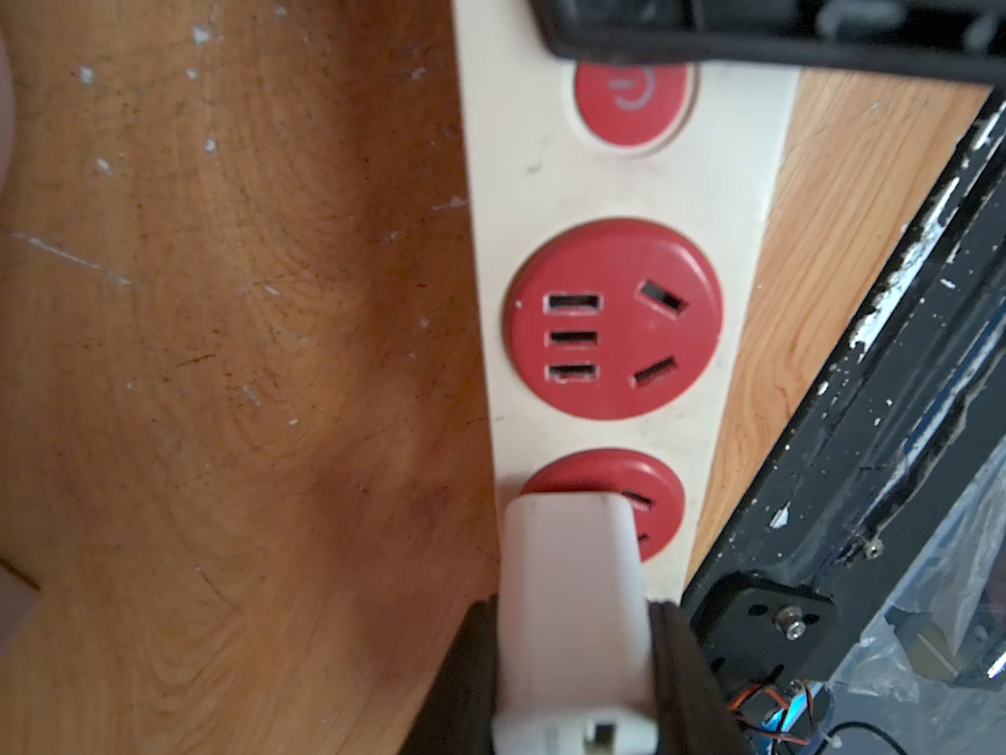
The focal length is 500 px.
Jaw opening for the round socket at x=613, y=304, in millimeters? Roughly is fine. Answer in JSON.
=> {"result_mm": 34}
